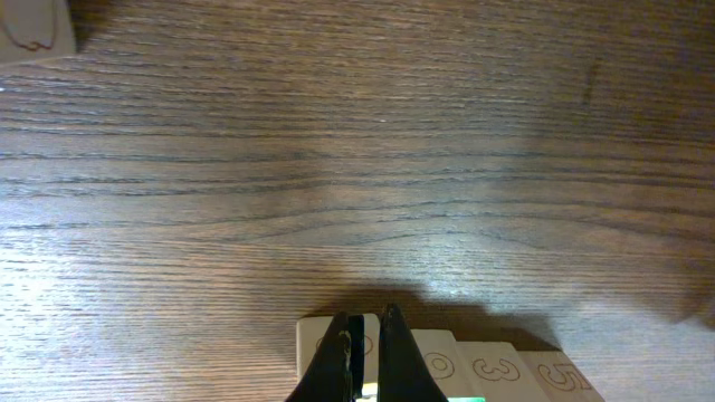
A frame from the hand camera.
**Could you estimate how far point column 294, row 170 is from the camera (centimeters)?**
10.7cm.

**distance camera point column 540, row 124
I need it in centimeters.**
11.3cm.

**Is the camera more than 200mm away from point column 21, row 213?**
Nope.

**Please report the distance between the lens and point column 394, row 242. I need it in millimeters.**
124mm.

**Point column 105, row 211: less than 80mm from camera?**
Nope.

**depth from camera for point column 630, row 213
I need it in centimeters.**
13.5cm.

